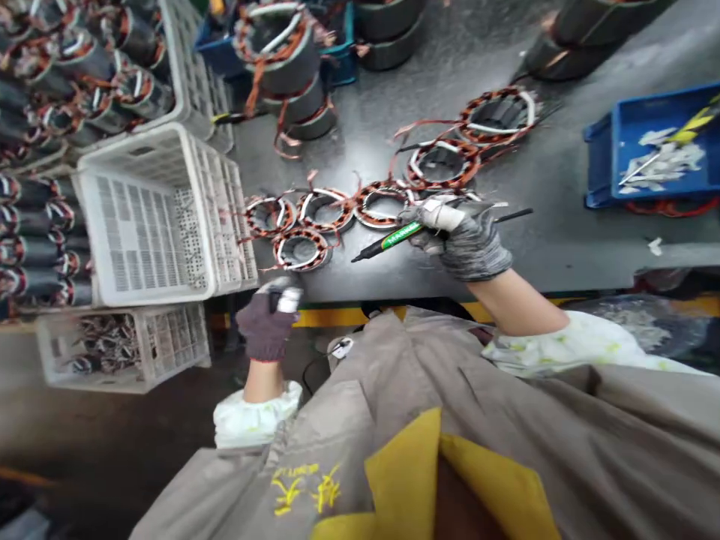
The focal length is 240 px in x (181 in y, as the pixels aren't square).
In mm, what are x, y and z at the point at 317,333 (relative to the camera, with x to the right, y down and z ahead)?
(-233, 456, 1269)

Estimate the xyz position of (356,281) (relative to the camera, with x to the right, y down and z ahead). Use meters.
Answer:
(-0.012, 0.033, 0.549)

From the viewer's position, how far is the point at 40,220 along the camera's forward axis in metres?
0.54

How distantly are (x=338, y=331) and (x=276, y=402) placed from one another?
956 millimetres

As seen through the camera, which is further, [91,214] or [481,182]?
[91,214]

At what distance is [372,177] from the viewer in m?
0.55

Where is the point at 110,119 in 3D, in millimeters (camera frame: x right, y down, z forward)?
(-654, -529, 513)

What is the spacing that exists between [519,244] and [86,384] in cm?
158.4

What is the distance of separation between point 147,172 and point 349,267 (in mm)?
871

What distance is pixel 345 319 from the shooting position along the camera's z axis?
1248mm

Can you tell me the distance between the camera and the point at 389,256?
1.769ft

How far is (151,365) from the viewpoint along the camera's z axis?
76.0 centimetres

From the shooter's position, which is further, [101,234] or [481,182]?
[101,234]

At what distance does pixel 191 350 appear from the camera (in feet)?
3.09

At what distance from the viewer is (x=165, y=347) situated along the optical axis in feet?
2.71

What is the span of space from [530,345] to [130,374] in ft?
4.56

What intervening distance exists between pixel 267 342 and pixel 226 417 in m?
0.14

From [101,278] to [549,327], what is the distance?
3.386 feet

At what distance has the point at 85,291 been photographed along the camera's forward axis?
59.5 cm

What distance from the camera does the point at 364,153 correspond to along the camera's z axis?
53.6 cm

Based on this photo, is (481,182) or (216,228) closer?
(481,182)
